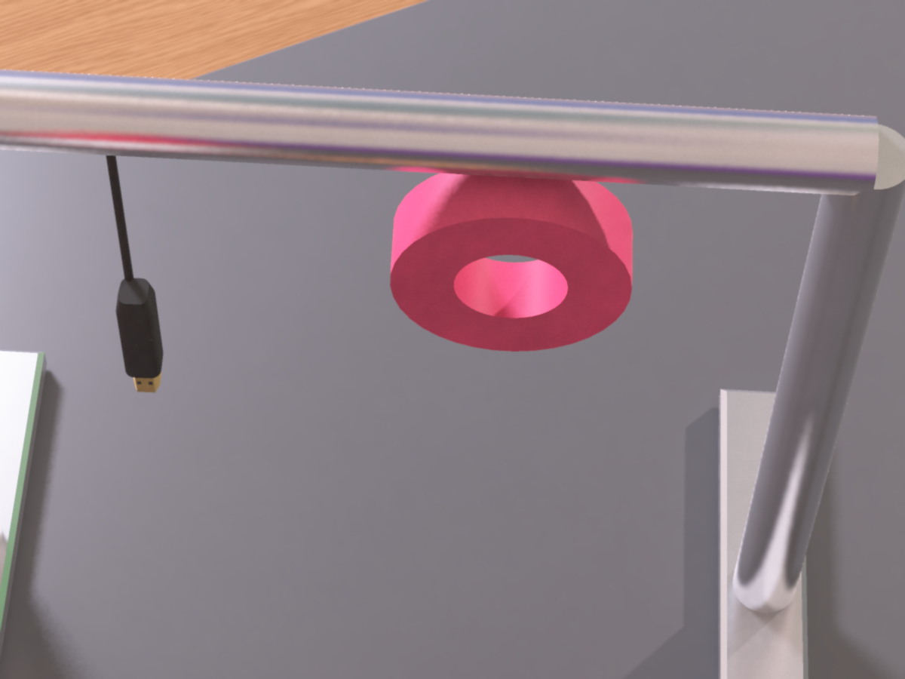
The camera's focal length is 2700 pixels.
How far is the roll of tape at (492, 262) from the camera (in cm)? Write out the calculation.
True size: about 6.7 cm
Opposite edges: (391, 257), (631, 270)
Size in pixels = sqrt((631 - 391)^2 + (270 - 257)^2) = 240 px
Distance from the camera = focal length * true size / size in pixels = 2700 * 6.7 / 240 = 75.4 cm
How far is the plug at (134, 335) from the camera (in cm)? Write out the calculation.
True size: about 1.2 cm
Opposite edges: (120, 338), (159, 332)
Size in pixels = sqrt((159 - 120)^2 + (338 - 332)^2) = 39 px
Distance from the camera = focal length * true size / size in pixels = 2700 * 1.2 / 39 = 83.1 cm
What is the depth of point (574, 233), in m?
0.73
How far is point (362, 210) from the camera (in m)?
1.04
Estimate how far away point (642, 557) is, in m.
0.96
